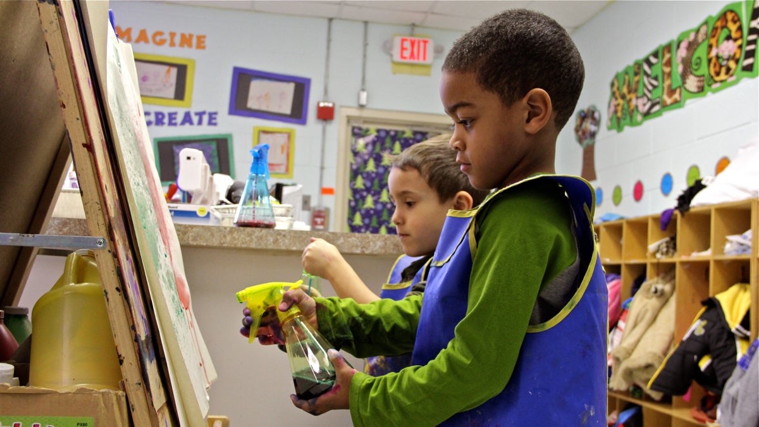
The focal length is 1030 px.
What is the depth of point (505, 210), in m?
1.60
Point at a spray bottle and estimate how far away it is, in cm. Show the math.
Location: (295, 338)
Opposite edges: (257, 285), (327, 389)
Size in pixels = √((327 - 257)² + (389 - 285)²) = 125 px
Actual size ≈ 21.9 cm
Distance = focal length × actual size / size in pixels = 1030 × 21.9 / 125 = 180.5 cm
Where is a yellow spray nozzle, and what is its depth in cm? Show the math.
Location: (263, 300)
Opposite edges: (248, 338), (302, 280)
Size in pixels = √((302 - 248)² + (338 - 280)²) = 79 px
Actual size ≈ 13.9 cm
Distance = focal length × actual size / size in pixels = 1030 × 13.9 / 79 = 181.2 cm
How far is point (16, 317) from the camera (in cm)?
178.9
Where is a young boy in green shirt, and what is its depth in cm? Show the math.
Location: (491, 261)
Opposite edges: (451, 422), (549, 18)
Size in pixels = √((549 - 451)² + (422 - 18)²) = 416 px
Actual size ≈ 65.6 cm
Distance = focal length × actual size / size in pixels = 1030 × 65.6 / 416 = 162.4 cm
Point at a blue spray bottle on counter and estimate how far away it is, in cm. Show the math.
Location: (257, 193)
Opposite edges: (253, 226), (261, 143)
Size in pixels = √((261 - 253)² + (226 - 143)²) = 83 px
Actual size ≈ 20.3 cm
Distance = focal length × actual size / size in pixels = 1030 × 20.3 / 83 = 251.9 cm
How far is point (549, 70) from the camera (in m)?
1.70
